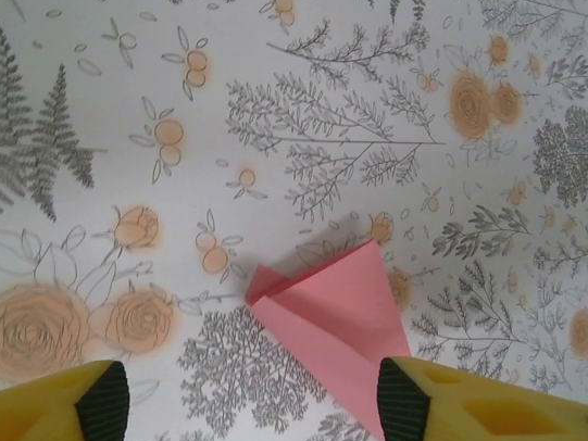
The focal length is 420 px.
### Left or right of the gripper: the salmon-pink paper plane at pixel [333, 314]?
Right

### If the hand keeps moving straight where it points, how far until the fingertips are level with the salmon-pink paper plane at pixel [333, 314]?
3.8 in

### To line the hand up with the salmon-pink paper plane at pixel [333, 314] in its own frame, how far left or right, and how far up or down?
Right by 1.6 in, down by 2.3 in

